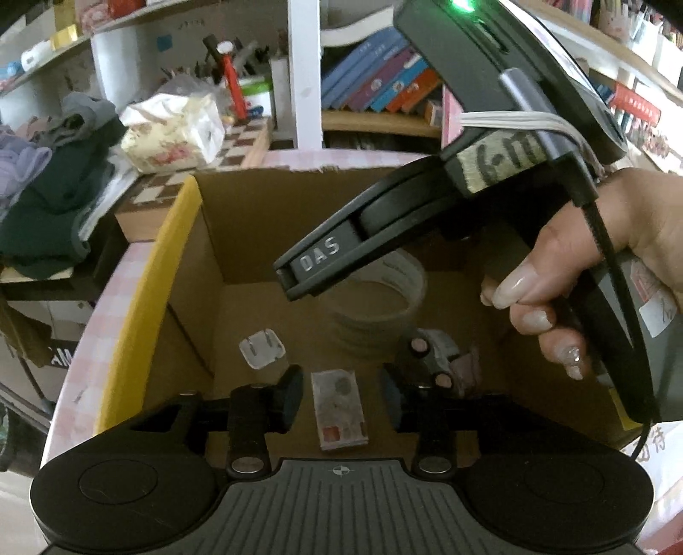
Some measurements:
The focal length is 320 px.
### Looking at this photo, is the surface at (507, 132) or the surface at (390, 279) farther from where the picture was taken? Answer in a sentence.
For the surface at (507, 132) versus the surface at (390, 279), the deeper object is the surface at (390, 279).

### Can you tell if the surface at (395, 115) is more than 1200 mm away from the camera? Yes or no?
No.

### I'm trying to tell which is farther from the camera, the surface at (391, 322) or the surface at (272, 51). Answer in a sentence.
In this photo, of the surface at (391, 322) and the surface at (272, 51), the more distant one is the surface at (272, 51).

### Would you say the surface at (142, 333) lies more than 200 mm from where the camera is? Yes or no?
No.

